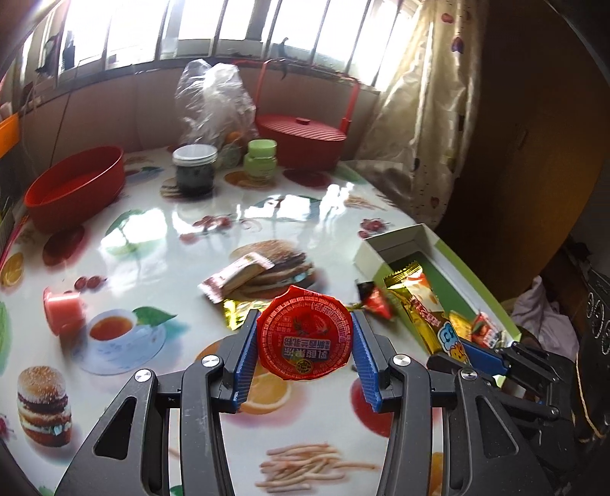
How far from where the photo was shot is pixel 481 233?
0.780m

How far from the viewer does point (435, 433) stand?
0.489 ft

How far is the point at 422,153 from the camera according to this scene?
24.43 inches

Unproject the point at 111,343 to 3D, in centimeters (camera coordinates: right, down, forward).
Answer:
(-17.3, 7.8, 14.8)

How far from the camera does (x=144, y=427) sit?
0.135ft

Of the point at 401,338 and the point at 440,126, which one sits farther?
the point at 440,126

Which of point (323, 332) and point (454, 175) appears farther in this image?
point (454, 175)

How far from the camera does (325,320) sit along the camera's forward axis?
10.6 centimetres

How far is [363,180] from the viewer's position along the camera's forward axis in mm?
500

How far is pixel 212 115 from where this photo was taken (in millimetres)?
341

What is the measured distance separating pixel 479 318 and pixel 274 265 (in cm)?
27.8

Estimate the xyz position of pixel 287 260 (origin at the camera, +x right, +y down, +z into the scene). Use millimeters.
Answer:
(-18, 5, 271)

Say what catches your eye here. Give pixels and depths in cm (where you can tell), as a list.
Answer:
- red bowl (72, 187)
- pink wafer packet (236, 275): 21.7 cm
- box (450, 259): 30.8 cm
- dark jar (193, 168): 30.7 cm
- round red jelly cup (304, 337): 10.4 cm
- red lidded basket (305, 139): 41.7 cm

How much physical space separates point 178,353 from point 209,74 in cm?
44.1

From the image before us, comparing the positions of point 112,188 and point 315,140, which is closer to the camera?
point 112,188

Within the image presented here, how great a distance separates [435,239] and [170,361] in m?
0.375

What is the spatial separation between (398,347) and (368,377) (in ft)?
0.539

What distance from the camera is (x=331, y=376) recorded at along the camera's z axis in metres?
0.184
